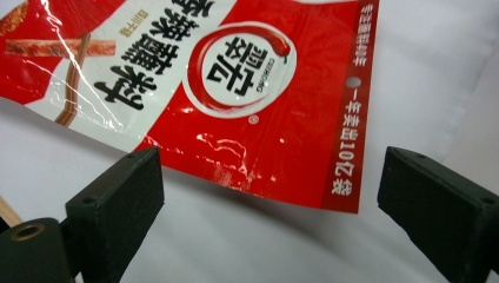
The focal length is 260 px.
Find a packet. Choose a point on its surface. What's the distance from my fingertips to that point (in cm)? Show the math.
Where the fingertips would meet: pixel (269, 156), depth: about 11.2 cm
Packet: pixel (227, 80), depth: about 14.5 cm
Forward = object depth - fingertip depth = 14.5 - 11.2 = 3.3 cm
Right of the fingertips: about -2.1 cm
Down from the fingertips: about -4.1 cm
Distance = sqrt(forward^2 + right^2 + down^2) = sqrt(3.3^2 + (-2.1)^2 + (-4.1)^2) = 5.7 cm
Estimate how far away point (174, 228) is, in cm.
11.6
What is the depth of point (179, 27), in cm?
16.8
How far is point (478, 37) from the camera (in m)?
0.194
